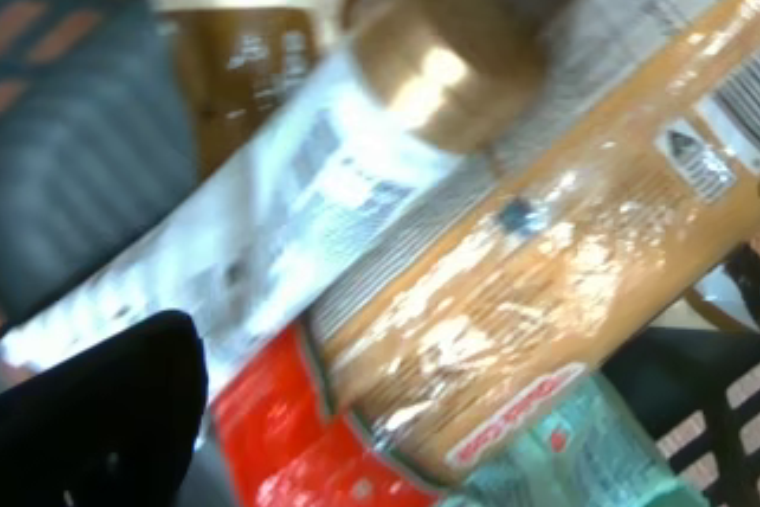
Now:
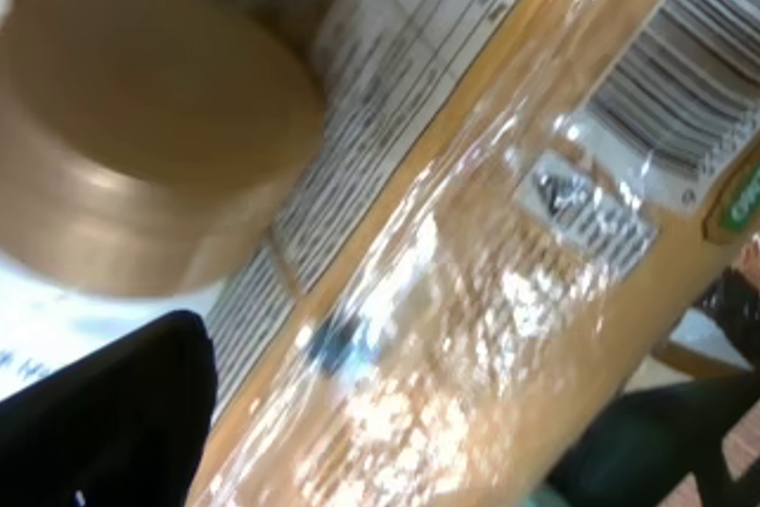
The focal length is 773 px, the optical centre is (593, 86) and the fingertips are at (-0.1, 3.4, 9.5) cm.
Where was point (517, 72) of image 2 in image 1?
[677, 65]
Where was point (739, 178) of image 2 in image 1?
out of view
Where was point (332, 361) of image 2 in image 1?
[513, 224]
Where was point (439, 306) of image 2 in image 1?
[593, 199]
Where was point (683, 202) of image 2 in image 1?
[753, 165]
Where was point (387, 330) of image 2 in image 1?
[554, 209]
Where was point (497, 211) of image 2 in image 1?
[644, 146]
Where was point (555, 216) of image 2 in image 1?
[677, 157]
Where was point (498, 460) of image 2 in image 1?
[601, 315]
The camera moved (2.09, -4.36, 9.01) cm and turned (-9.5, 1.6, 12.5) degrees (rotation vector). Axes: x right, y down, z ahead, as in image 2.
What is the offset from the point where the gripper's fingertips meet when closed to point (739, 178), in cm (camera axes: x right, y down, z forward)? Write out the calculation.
In image 1: out of view, so can't triangulate
Depth by eye ~ 11.5 cm
Right of the camera = (x - centre x) * depth / focal length = (739 - 593) * 11.5 / 773 = 2.2 cm
Down from the camera = (y - centre y) * depth / focal length = (178 - 86) * 11.5 / 773 = 1.4 cm
Offset = (right, down, depth) - fingertips = (2.2, 1.4, 11.5) - (-0.1, 3.4, 9.5) = (2.3, -2.0, 2.0) cm
Would the fingertips close on that exact spot? no
